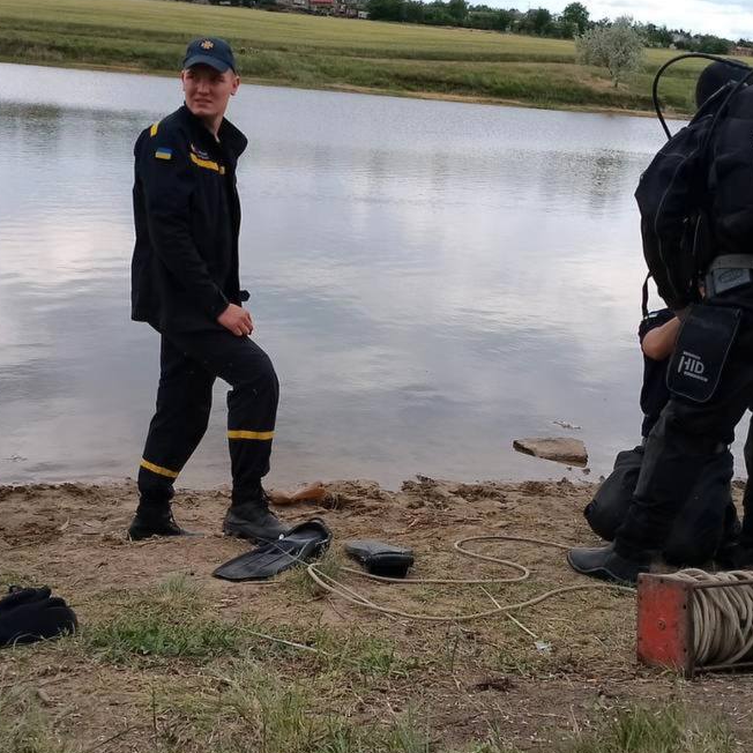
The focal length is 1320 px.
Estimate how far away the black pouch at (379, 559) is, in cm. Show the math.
Opposite edges: (344, 550), (412, 567)
True size ≈ 30.4 cm
Apparent size = sqrt((412 - 344)^2 + (567 - 550)^2) = 70 px
Distance = focal length * true size / apparent size = 1320 * 30.4 / 70 = 573.3 cm
